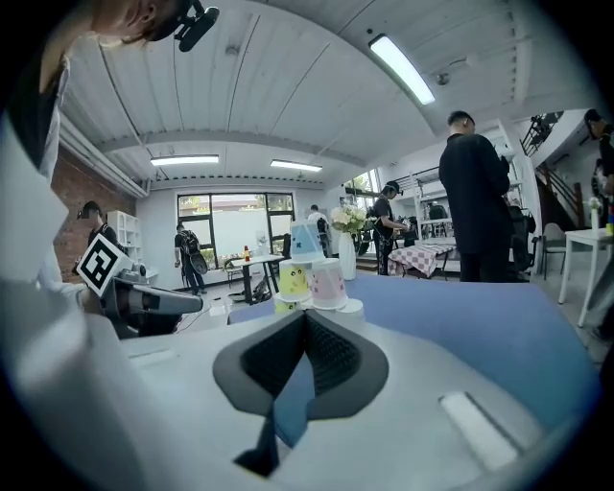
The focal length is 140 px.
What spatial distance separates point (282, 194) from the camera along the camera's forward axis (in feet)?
15.426

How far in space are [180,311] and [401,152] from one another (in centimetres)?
412.7

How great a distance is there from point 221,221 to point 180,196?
1371 millimetres

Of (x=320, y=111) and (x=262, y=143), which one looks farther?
(x=262, y=143)

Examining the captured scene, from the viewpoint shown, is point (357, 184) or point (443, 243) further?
point (357, 184)

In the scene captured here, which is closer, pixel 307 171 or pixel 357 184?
pixel 307 171

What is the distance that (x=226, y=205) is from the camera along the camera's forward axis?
384.3cm

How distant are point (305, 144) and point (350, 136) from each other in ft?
3.056

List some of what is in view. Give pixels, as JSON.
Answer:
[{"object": "cups", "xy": [309, 273]}]

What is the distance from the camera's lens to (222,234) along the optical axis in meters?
3.765

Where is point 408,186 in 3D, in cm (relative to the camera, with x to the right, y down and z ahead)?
(536.8, -291.4, 669.1)

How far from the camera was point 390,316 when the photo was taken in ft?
0.988

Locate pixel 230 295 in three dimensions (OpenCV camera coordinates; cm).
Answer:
(-139.0, 98.9, 229.6)

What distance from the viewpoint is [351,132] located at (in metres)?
2.373

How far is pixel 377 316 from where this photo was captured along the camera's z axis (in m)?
0.313

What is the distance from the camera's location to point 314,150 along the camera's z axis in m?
2.771

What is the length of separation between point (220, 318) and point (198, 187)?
3426mm

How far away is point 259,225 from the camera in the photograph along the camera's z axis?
4.316 metres
